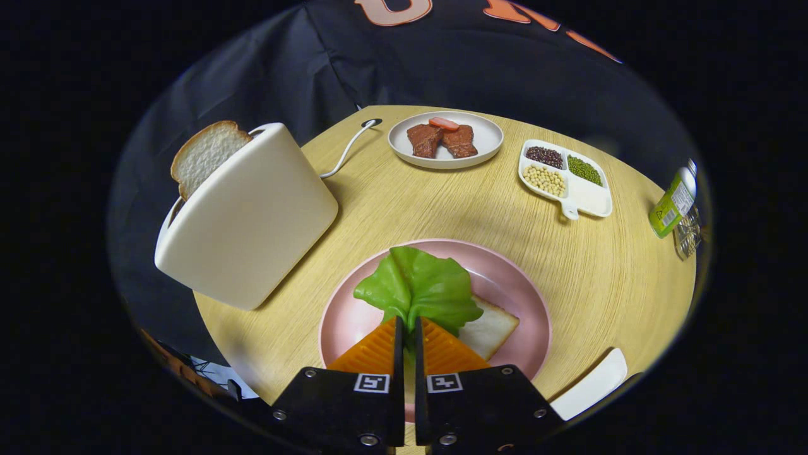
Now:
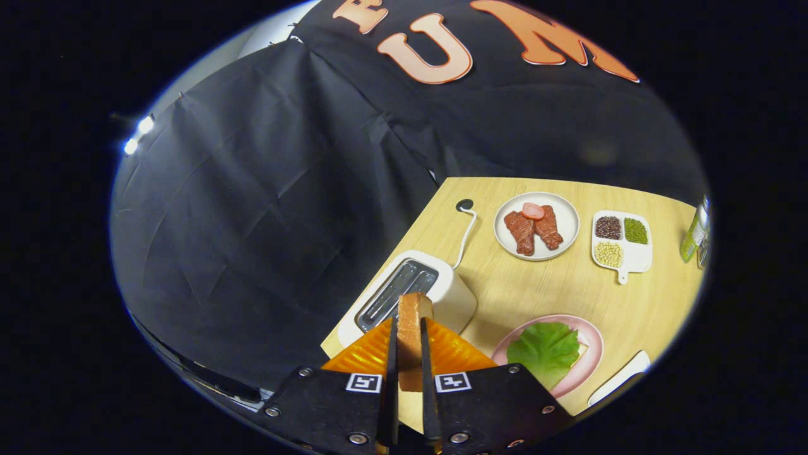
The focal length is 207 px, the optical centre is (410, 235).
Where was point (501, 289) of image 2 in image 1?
[378, 199]
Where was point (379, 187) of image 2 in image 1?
[298, 116]
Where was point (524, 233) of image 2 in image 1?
[425, 138]
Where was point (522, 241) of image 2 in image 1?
[420, 146]
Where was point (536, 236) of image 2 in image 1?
[442, 147]
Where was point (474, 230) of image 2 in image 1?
[370, 140]
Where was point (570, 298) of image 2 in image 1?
[481, 219]
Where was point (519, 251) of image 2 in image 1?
[414, 154]
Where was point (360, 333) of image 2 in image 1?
[179, 223]
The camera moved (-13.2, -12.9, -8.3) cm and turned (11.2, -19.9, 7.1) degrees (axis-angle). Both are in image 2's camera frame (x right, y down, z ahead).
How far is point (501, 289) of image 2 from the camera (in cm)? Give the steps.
Same point in image 1: (378, 199)
Lens distortion: too large to triangulate
Estimated depth ≈ 38.6 cm
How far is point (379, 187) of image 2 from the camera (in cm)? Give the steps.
Same point in image 1: (298, 116)
Lens distortion: too large to triangulate
Estimated depth ≈ 102.2 cm
